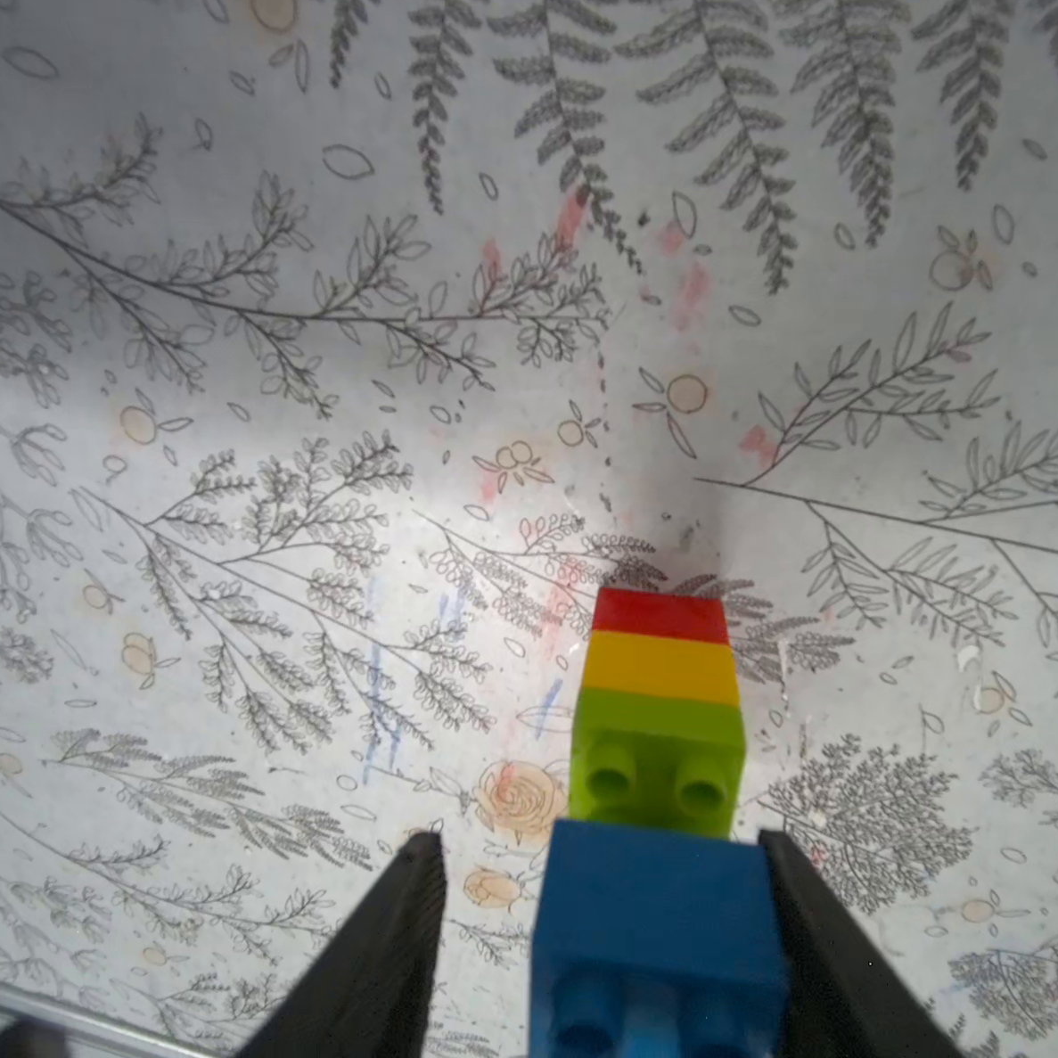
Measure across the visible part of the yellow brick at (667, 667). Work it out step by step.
Actual size ~ 3.1 cm
Edges: (586, 658), (735, 676)
Size in the image = sqrt((735 - 586)**2 + (676 - 658)**2) = 150 px
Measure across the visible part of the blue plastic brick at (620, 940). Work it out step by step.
Actual size ~ 3.1 cm
Edges: (534, 938), (779, 944)
Size in the image = sqrt((779 - 534)**2 + (944 - 938)**2) = 245 px
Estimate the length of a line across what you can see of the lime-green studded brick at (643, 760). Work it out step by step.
Actual size ~ 3.0 cm
Edges: (572, 751), (741, 773)
Size in the image = sqrt((741 - 572)**2 + (773 - 751)**2) = 170 px
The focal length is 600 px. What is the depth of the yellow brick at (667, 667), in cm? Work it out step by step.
Depth = focal length * actual size / size in the image = 600 * 3.1 / 150 = 12.4 cm
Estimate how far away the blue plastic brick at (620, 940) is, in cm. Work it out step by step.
Depth = focal length * actual size / size in the image = 600 * 3.1 / 245 = 7.6 cm
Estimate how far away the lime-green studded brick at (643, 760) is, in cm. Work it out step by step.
Depth = focal length * actual size / size in the image = 600 * 3.0 / 170 = 10.6 cm
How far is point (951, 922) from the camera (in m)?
0.182
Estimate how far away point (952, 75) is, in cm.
10.8
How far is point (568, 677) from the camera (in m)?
0.163
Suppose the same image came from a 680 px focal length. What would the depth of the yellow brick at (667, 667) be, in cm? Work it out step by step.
Depth = focal length * actual size / size in the image = 680 * 3.1 / 150 = 14.1 cm
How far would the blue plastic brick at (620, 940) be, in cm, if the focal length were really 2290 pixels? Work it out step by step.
Depth = focal length * actual size / size in the image = 2290 * 3.1 / 245 = 29.0 cm
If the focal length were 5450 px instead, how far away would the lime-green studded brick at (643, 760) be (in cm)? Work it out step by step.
Depth = focal length * actual size / size in the image = 5450 * 3.0 / 170 = 96.2 cm
